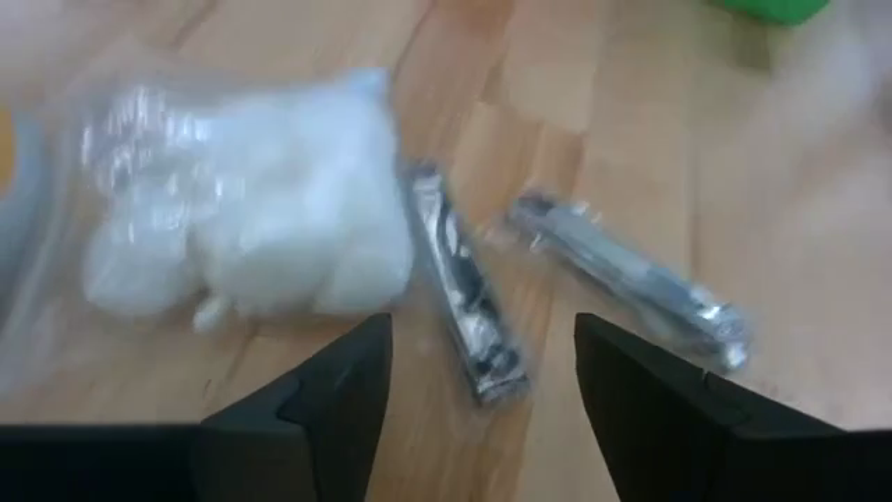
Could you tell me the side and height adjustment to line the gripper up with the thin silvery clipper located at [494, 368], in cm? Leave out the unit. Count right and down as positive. (0.2, 1.5)
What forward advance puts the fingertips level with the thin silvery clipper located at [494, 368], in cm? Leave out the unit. 0.7
